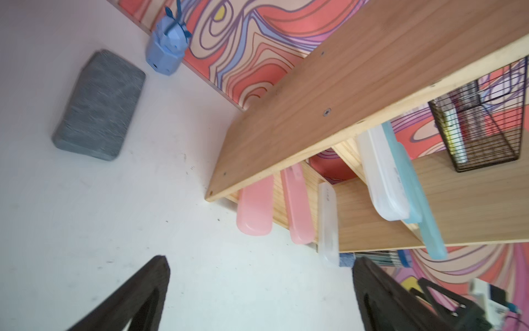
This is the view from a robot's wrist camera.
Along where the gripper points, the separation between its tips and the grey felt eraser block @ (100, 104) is 21 cm.
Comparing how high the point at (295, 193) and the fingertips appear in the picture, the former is higher.
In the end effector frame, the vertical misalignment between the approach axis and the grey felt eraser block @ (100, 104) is 4 cm up.
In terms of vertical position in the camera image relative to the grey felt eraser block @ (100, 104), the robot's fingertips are further down.
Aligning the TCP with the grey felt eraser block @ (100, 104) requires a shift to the left.
